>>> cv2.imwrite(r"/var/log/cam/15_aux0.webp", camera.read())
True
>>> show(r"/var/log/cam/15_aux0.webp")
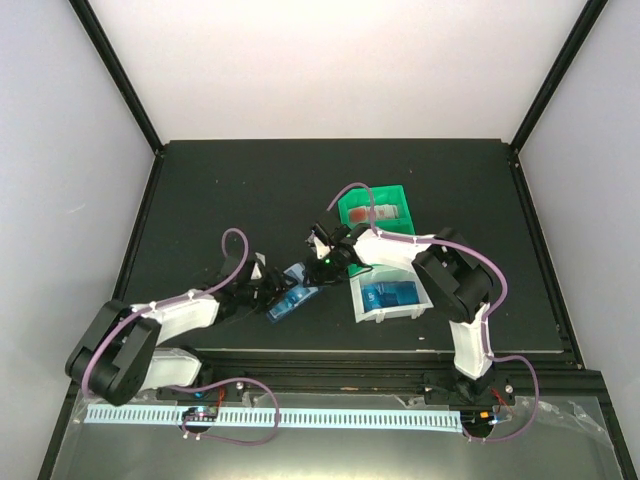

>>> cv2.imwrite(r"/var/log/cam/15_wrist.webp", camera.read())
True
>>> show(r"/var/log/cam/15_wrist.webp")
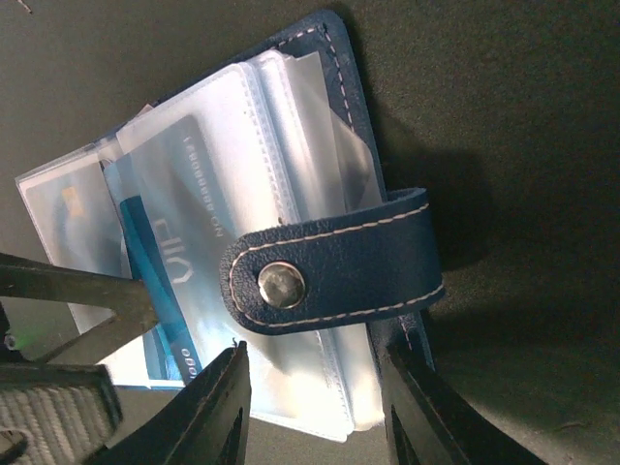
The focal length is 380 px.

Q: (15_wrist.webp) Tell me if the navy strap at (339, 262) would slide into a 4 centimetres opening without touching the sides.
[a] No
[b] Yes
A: [b]
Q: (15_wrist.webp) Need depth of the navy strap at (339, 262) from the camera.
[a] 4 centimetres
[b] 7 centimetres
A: [b]
